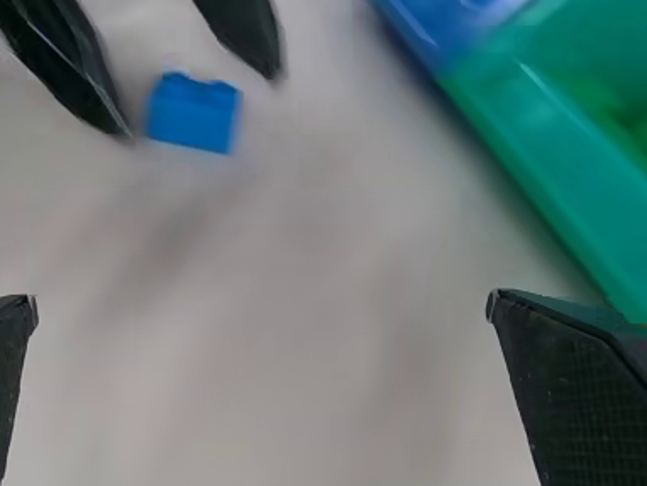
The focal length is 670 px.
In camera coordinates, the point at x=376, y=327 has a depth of 21.1 centimetres.
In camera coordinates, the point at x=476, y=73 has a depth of 24.2 centimetres.
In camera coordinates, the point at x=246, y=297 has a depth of 21.0 centimetres.
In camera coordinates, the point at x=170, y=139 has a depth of 23.6 centimetres.
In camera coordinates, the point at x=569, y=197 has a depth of 21.7 centimetres.
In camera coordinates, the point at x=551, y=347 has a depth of 9.0 centimetres.
